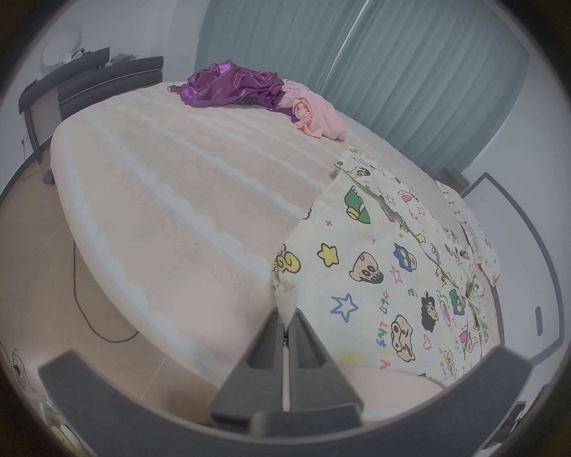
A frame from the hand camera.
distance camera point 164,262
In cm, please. 9.4 centimeters
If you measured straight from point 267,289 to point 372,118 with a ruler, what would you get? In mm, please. 1637 millimeters
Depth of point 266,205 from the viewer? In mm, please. 156 millimeters
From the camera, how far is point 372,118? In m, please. 1.091 meters
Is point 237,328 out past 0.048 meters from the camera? Yes
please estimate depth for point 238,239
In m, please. 0.123 meters
